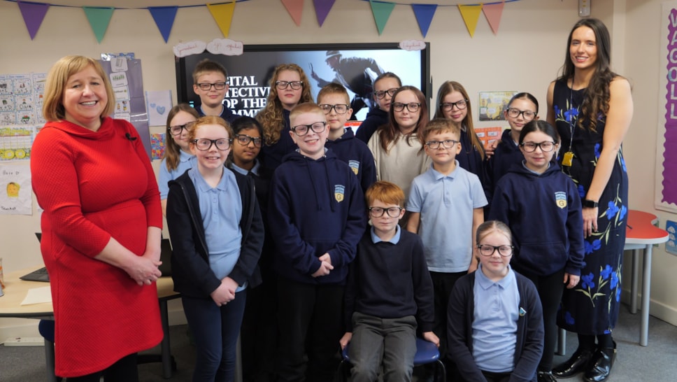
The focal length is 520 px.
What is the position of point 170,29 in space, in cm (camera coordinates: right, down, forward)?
(-107, -103, 333)

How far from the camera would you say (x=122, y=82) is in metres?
3.34

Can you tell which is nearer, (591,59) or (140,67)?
(591,59)

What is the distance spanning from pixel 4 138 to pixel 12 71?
1.36ft

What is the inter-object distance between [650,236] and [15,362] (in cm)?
360

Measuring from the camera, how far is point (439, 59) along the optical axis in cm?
365

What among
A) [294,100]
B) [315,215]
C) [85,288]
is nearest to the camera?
[85,288]

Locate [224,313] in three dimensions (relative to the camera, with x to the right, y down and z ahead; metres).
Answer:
(-0.44, 0.48, 2.03)

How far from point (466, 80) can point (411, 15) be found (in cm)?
60

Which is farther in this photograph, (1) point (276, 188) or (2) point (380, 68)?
(2) point (380, 68)

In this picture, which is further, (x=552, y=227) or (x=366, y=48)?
(x=366, y=48)

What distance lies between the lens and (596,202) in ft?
7.89

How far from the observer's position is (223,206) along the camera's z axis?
198 centimetres

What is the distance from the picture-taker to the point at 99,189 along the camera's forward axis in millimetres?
1654

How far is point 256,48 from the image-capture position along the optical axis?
332cm

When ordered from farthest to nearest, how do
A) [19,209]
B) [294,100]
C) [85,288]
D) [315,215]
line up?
1. [19,209]
2. [294,100]
3. [315,215]
4. [85,288]

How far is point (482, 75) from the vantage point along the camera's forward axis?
12.2ft

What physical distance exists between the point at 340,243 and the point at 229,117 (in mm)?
1024

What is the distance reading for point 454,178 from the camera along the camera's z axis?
2.37 m

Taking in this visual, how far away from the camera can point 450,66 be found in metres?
3.67

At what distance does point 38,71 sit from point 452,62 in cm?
269

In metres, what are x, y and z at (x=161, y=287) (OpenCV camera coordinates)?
(-0.80, 0.44, 2.38)

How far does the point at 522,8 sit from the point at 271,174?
2.35 m
